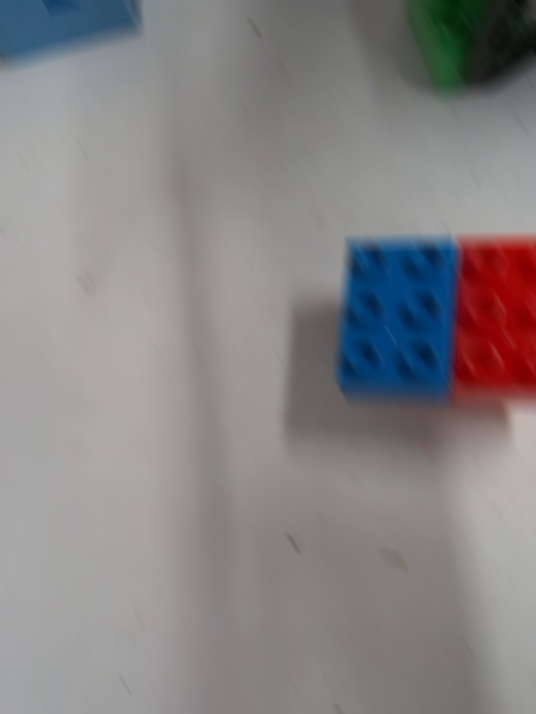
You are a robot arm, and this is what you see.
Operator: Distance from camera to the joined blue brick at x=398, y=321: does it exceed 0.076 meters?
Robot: Yes
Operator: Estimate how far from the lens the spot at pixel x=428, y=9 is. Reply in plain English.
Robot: Looking through the camera, the spot at pixel x=428, y=9 is about 0.24 meters away.
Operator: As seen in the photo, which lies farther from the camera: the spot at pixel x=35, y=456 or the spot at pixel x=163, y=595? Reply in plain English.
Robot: Measured from the camera, the farther of the spot at pixel x=35, y=456 and the spot at pixel x=163, y=595 is the spot at pixel x=35, y=456.
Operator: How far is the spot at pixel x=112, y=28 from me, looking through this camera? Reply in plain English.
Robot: Seen from the camera, the spot at pixel x=112, y=28 lies at a depth of 0.30 meters.
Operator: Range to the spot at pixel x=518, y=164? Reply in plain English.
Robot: The camera is separated from the spot at pixel x=518, y=164 by 0.23 meters.
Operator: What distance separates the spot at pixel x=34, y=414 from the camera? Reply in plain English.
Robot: The spot at pixel x=34, y=414 lies at roughly 0.24 meters from the camera.
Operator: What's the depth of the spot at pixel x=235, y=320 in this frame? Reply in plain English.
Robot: From the look of it, the spot at pixel x=235, y=320 is 0.24 meters from the camera.
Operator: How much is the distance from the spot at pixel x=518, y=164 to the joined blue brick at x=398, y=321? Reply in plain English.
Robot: distance from the spot at pixel x=518, y=164 to the joined blue brick at x=398, y=321 is roughly 0.10 meters
